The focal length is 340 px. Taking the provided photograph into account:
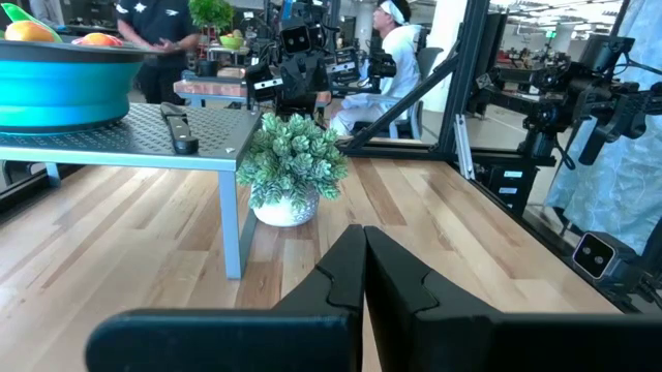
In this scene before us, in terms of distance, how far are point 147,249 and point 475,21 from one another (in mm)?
709

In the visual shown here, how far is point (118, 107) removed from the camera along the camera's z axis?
1.217 ft

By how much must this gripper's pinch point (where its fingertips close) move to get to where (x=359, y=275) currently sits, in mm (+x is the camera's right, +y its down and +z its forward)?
(-5, -1, -38)

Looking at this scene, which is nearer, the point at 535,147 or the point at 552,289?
the point at 552,289

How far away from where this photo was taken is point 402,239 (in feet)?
1.40

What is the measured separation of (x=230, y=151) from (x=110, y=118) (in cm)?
15.9

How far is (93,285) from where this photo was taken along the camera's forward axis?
1.031 ft

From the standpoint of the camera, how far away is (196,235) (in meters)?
0.40

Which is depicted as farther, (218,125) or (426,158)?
(426,158)

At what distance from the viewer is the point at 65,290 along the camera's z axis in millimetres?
305

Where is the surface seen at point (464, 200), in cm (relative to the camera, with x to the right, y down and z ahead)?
(21.3, 2.0, 54.0)

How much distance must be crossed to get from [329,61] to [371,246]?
52.4 cm

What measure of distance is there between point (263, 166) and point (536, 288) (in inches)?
12.83

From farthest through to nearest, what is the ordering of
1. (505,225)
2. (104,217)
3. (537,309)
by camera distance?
(505,225), (104,217), (537,309)

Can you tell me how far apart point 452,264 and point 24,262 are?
453 millimetres

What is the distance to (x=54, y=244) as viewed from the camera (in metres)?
0.37

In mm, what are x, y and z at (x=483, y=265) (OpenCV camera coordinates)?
(174, 89, 387)

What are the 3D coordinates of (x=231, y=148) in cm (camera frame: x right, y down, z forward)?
(-9.7, -3.9, 31.9)

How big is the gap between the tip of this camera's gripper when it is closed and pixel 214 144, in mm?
260

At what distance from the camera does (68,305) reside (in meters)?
0.29

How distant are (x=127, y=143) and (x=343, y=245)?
30.2 centimetres

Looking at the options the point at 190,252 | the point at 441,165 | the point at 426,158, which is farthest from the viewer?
the point at 426,158

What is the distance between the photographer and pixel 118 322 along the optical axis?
3.5 centimetres

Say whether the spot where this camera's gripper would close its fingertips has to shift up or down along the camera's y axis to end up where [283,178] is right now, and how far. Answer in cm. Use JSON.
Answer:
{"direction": "up", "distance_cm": 3.2}

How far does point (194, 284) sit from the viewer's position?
325 millimetres

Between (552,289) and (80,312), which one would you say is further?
(552,289)

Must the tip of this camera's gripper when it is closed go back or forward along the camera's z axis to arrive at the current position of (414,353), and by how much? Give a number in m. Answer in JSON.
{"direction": "back", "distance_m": 0.049}
